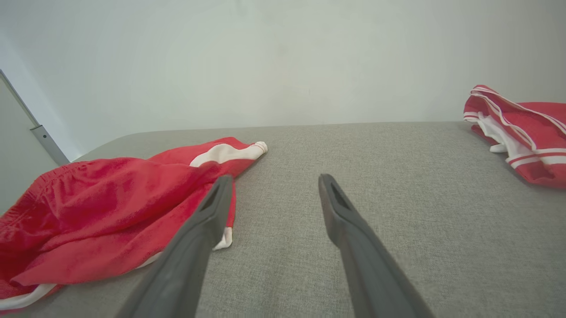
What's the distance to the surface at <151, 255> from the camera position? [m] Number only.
0.195
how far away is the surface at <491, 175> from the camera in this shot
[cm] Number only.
23.0
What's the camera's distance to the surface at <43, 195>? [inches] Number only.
8.5
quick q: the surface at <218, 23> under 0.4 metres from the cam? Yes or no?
No.
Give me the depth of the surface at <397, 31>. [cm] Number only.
44.5
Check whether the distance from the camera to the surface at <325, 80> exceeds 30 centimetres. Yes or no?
Yes.
